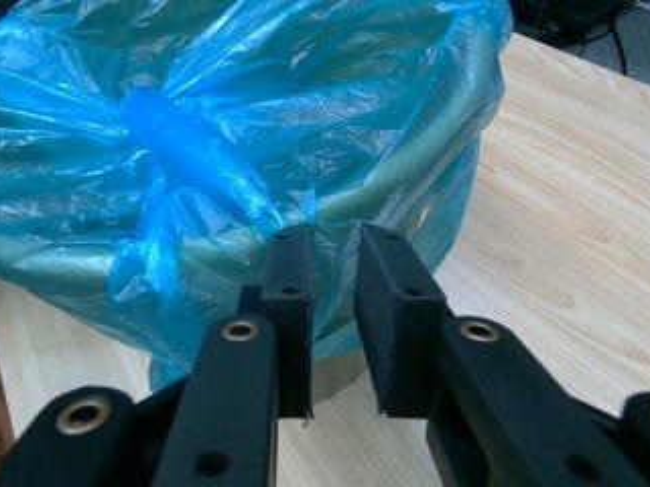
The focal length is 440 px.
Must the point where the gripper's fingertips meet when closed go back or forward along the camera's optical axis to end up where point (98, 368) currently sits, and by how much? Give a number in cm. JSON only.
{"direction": "forward", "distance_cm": 18.7}

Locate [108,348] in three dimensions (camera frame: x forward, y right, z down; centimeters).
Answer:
(30.9, -15.9, 7.7)

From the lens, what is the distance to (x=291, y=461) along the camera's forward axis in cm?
25.5

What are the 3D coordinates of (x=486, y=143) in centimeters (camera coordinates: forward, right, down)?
(40.8, 14.4, -9.0)

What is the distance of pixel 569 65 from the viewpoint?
47.0 cm

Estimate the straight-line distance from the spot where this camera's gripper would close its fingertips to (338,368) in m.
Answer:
0.177

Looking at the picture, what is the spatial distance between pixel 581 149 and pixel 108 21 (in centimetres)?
37.7

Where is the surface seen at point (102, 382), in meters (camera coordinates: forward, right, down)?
(0.293, -0.155, 0.097)

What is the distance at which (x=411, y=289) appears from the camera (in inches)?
3.15

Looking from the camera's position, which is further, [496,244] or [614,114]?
[614,114]

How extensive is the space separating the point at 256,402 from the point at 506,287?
29.4 centimetres

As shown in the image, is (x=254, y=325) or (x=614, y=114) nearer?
(x=254, y=325)

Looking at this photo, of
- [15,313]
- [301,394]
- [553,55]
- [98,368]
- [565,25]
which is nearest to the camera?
[301,394]

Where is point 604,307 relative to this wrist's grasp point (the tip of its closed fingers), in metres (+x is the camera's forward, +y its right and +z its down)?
(0.191, 0.183, 0.034)

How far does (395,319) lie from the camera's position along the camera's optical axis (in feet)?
0.257

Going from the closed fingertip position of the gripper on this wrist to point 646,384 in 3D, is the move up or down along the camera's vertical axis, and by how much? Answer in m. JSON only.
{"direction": "down", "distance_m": 0.074}

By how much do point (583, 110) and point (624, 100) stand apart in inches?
1.58

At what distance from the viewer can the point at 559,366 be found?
281 mm

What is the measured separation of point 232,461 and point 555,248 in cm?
33.8

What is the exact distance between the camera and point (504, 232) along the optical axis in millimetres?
347

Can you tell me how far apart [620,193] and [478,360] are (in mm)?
364

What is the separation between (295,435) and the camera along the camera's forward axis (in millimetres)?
264

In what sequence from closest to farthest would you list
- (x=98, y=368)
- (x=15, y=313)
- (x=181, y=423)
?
(x=181, y=423) < (x=98, y=368) < (x=15, y=313)

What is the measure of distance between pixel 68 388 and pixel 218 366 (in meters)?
0.294

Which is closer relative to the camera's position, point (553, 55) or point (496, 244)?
point (496, 244)

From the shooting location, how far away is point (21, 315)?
0.331 meters

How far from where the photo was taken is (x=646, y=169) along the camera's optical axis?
1.231ft
